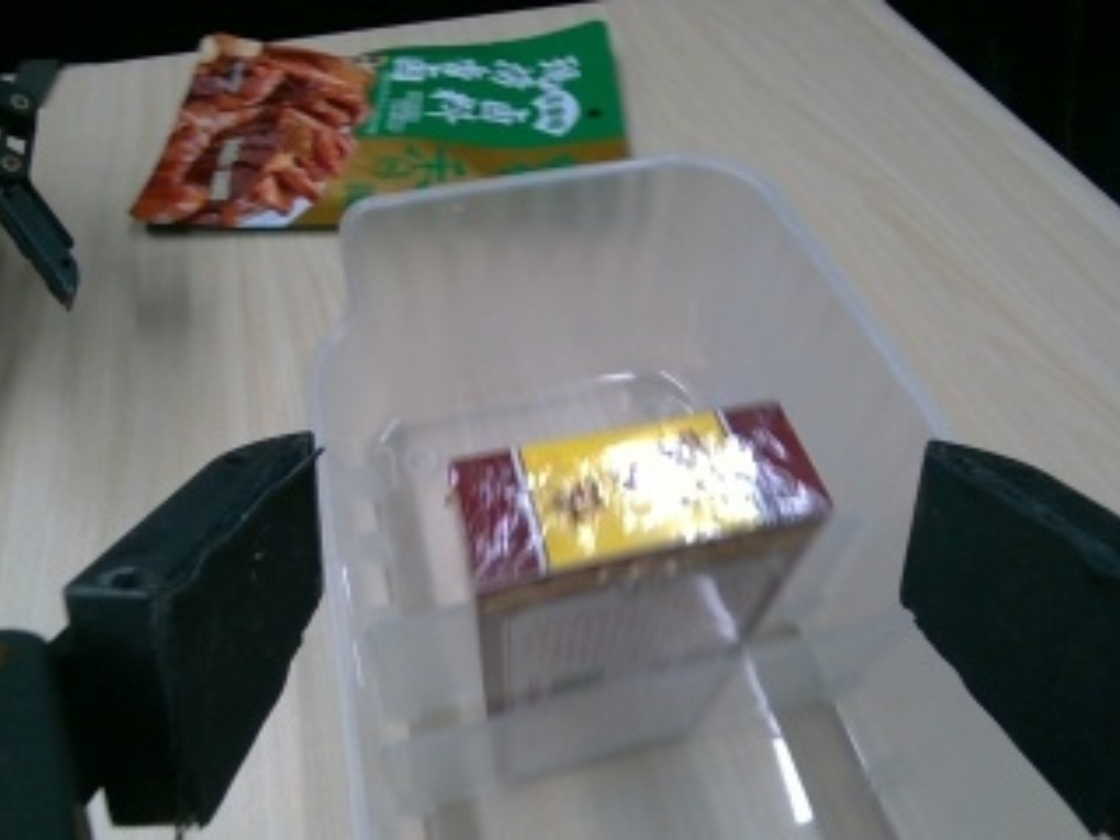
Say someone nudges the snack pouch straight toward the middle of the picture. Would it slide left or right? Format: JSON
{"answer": "right"}
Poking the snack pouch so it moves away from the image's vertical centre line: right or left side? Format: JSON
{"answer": "right"}
